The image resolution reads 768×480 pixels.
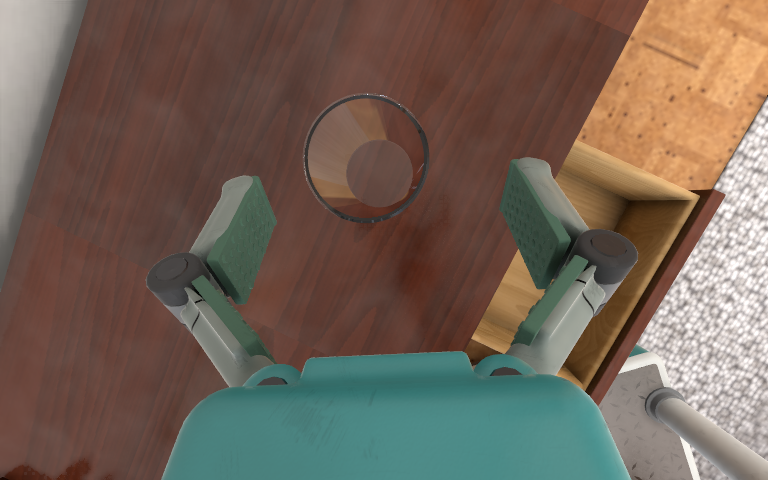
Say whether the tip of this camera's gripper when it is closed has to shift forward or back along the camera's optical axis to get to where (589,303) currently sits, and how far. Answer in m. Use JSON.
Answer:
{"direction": "back", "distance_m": 0.048}

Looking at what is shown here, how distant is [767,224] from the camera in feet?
2.716

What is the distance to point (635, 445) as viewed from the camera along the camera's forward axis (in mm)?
677

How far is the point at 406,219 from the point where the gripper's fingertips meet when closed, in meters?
0.153

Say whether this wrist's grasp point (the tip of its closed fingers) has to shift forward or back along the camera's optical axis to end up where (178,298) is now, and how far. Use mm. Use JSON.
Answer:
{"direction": "back", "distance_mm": 43}

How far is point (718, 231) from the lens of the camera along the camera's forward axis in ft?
2.750

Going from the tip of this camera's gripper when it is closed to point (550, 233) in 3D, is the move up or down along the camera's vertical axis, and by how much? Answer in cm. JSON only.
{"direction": "down", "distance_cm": 1.8}

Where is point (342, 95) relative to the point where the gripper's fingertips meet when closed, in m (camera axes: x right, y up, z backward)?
(-0.036, 0.103, -0.144)

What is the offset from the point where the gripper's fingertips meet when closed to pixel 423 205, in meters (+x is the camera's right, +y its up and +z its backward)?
(0.034, 0.010, -0.149)

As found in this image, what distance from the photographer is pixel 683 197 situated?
459 millimetres

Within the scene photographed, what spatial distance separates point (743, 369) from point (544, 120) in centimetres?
111.2

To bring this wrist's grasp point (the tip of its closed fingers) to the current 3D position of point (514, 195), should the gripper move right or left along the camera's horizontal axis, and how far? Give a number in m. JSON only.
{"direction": "right", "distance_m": 0.049}

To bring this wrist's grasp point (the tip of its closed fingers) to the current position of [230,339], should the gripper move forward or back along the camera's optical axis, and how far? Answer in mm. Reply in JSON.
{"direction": "back", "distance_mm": 57}

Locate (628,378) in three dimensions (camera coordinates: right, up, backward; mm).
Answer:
(495, -280, -664)

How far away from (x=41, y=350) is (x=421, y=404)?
452mm

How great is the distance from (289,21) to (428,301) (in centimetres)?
26.7

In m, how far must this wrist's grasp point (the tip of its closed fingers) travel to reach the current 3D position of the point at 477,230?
0.169

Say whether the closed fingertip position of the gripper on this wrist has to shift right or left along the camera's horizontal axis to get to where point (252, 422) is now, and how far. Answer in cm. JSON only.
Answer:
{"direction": "left", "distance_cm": 2.1}

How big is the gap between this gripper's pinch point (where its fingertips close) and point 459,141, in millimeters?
167

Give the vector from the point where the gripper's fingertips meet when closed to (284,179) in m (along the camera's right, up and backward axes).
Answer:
(-0.089, 0.034, -0.156)
